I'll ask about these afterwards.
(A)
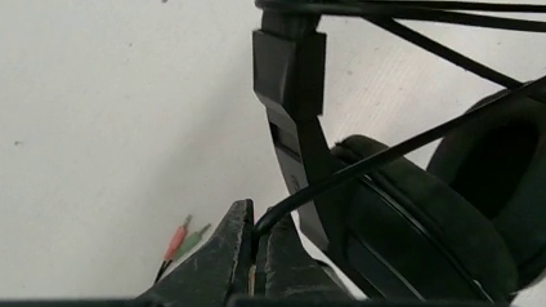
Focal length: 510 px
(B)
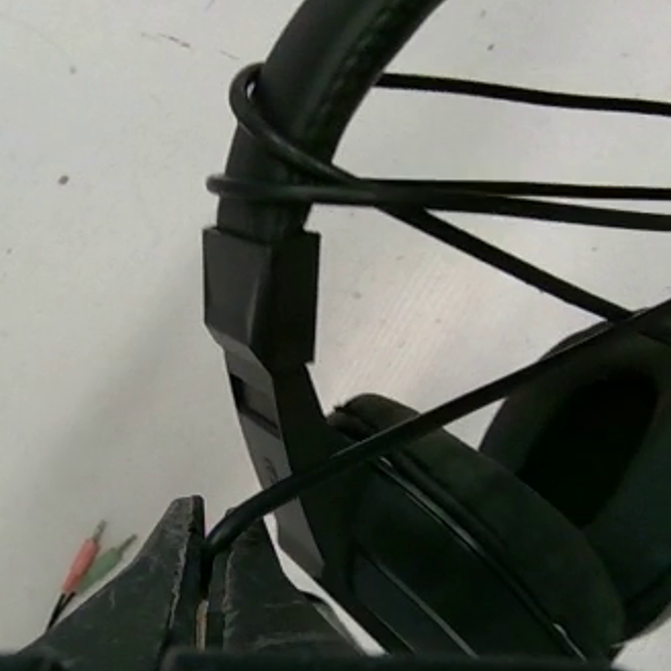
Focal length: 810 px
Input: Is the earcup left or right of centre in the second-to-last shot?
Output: right
